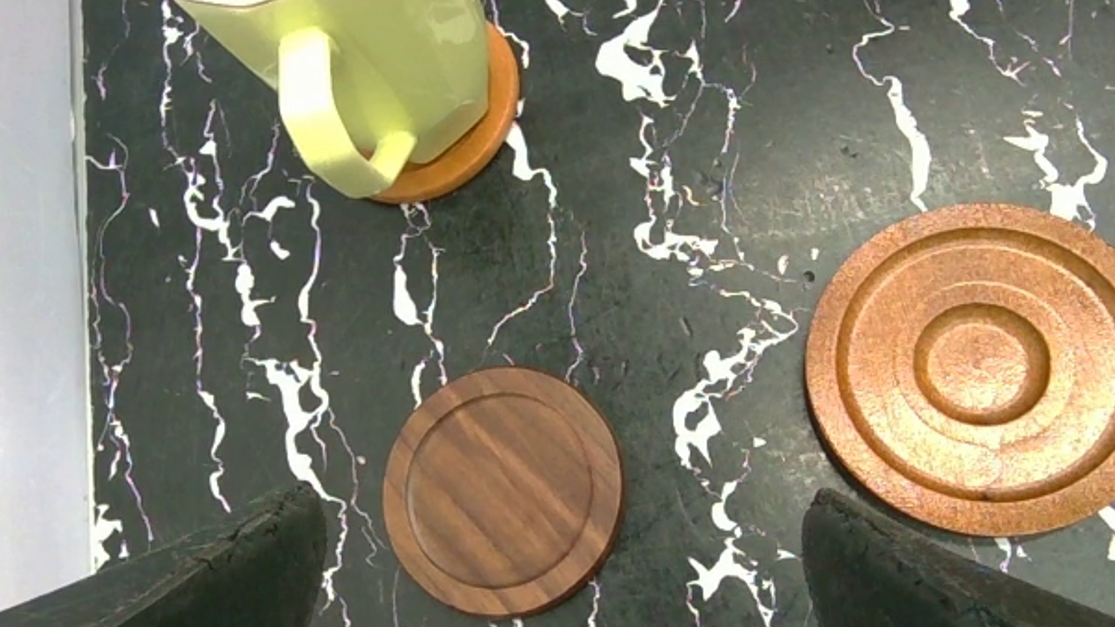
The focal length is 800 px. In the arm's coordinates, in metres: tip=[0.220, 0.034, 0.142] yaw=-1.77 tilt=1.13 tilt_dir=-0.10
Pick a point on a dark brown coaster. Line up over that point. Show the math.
Dark brown coaster: at (503, 468)
Spot straight below the gripper: (647, 544)
Gap right in the image ≈ -0.050 m
Gap up in the image ≈ 0.027 m
Image right, in the arm's axes = (cos(yaw), sin(yaw)) = (cos(-1.77), sin(-1.77)) = (-0.198, -0.980)
Image up, in the arm's axes = (-sin(yaw), cos(yaw)) = (0.980, -0.198)
Move = gap right × image right + gap up × image up = -0.050 × (-0.198, -0.980) + 0.027 × (0.980, -0.198) = (0.036, 0.044) m
Target = tip + move = (0.220, 0.034) + (0.036, 0.044) = (0.256, 0.078) m
Distance to move = √(0.036² + 0.044²) = 0.057 m
Already lined up (within 0.02 m)? 0.057 ≥ 0.02, so no
